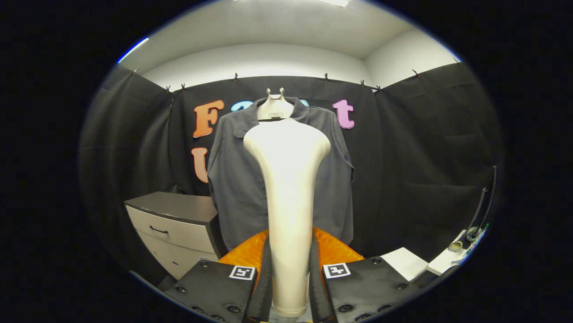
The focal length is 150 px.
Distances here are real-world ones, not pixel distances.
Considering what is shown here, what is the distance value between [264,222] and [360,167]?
2.999ft

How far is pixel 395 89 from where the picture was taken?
0.769m

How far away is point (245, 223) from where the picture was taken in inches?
15.15

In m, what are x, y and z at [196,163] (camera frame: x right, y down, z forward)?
(-0.776, 0.016, 1.075)

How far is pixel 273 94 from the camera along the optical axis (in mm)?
1047

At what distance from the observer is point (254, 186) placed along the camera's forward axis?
1.329ft

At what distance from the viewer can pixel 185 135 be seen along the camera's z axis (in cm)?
105.0

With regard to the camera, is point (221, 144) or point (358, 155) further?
point (358, 155)

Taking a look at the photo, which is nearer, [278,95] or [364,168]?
[278,95]

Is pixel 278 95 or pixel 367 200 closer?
pixel 278 95

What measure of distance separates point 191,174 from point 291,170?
1.327 meters

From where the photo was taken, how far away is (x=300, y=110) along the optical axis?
439mm

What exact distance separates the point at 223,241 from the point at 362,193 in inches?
40.62

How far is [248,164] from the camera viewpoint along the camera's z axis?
41.2 cm

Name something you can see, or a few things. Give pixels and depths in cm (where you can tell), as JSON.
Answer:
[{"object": "shirt", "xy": [232, 179], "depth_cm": 40.5}, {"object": "pale hanger", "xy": [274, 107]}, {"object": "cabinet", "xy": [178, 224], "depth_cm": 36.4}, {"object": "white table", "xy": [405, 263]}, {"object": "garment steamer", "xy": [288, 188], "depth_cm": 11.7}]

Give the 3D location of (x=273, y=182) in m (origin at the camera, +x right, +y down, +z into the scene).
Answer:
(-0.011, 0.021, 0.122)

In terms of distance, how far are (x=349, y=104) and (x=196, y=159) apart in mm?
1386

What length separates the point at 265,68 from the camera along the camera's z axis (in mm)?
1068
